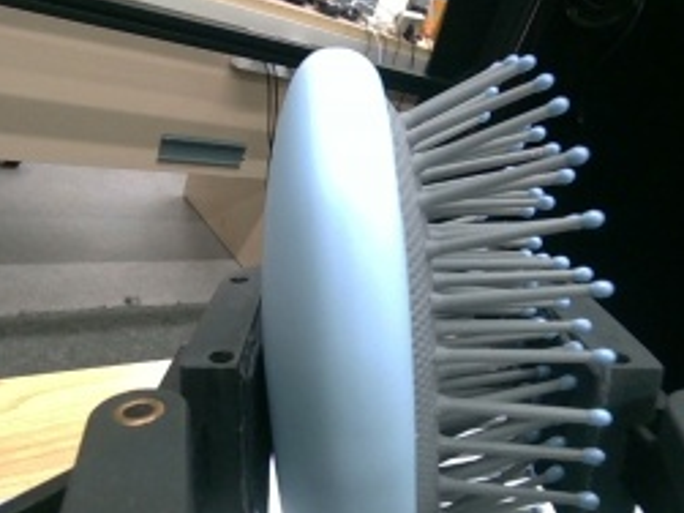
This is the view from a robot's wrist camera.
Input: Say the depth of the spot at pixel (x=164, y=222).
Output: ~1.84 m
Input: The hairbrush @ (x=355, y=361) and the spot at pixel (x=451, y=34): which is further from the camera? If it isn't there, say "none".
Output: The spot at pixel (x=451, y=34)
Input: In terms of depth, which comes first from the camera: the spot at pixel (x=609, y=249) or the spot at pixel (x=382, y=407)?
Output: The spot at pixel (x=382, y=407)
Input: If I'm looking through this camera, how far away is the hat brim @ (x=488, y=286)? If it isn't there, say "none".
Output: none
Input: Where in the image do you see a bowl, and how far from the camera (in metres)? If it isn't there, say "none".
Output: none
